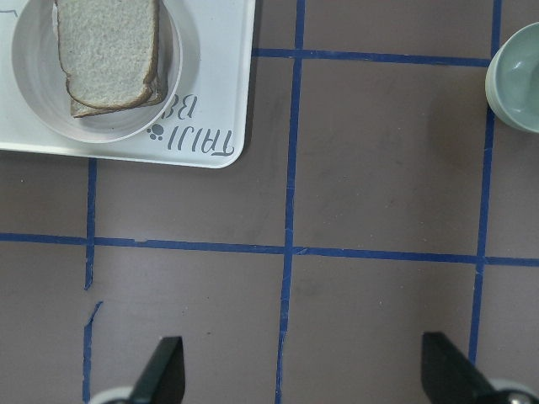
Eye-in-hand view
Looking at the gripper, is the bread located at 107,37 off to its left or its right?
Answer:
Left, that's it.
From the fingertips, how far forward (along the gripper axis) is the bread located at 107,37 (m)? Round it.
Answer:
0.28 m forward.
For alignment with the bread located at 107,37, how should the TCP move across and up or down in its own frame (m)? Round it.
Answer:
Move 0.19 m left and 0.21 m up.
